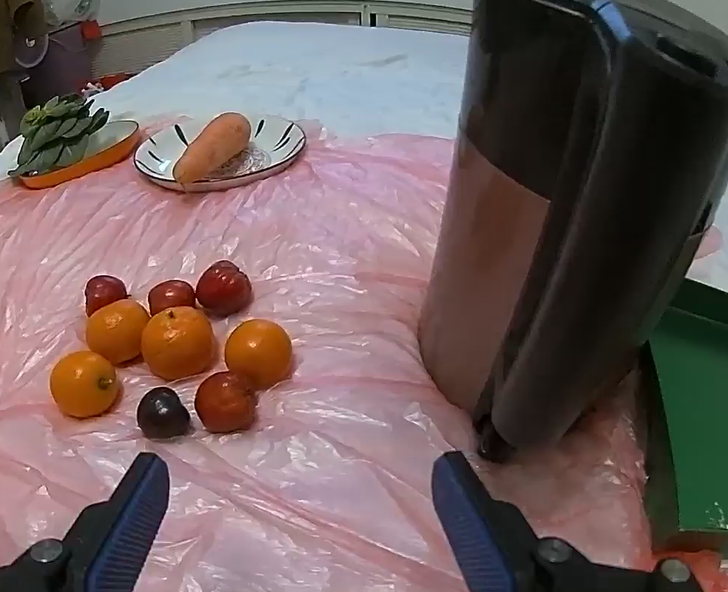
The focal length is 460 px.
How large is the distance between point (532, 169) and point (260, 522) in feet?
0.58

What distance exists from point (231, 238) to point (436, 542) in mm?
262

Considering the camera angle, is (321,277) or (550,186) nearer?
(550,186)

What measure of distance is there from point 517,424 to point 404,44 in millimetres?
1080

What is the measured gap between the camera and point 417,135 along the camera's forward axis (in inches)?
19.65

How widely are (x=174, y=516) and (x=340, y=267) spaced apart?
0.662ft

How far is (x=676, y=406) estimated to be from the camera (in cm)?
25.2

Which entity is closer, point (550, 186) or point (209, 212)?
point (550, 186)

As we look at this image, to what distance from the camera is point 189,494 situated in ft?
0.58

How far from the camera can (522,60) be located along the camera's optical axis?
0.14m

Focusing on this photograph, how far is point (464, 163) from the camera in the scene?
0.644 ft

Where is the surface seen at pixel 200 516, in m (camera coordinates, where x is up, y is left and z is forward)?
(-0.095, 0.068, 0.169)

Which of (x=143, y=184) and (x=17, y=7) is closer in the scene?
(x=143, y=184)

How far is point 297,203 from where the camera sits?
0.38m

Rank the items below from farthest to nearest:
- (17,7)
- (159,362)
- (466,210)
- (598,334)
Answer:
(17,7)
(159,362)
(466,210)
(598,334)

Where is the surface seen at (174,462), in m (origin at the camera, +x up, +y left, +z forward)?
(-0.078, 0.088, 0.190)

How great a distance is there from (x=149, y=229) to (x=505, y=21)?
0.32 meters

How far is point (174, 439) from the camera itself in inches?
7.98

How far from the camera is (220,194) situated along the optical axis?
15.63 inches

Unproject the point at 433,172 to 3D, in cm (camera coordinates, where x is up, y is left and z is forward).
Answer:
(12.0, -7.0, 42.9)

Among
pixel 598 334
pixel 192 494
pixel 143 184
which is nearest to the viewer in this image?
pixel 598 334

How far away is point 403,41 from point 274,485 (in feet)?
3.73

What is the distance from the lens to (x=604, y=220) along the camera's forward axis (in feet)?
0.32
